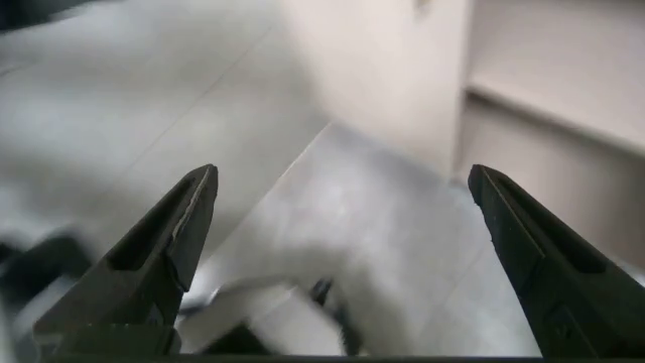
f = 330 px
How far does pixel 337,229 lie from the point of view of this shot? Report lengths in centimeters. 88.4 centimeters
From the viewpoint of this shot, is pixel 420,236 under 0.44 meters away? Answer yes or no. No
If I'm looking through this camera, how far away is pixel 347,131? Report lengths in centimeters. 101.1 centimeters
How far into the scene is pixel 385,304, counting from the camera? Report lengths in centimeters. 76.4 centimeters
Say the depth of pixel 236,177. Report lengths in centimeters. 88.7 centimeters
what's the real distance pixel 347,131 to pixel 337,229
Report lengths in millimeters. 308 millimeters
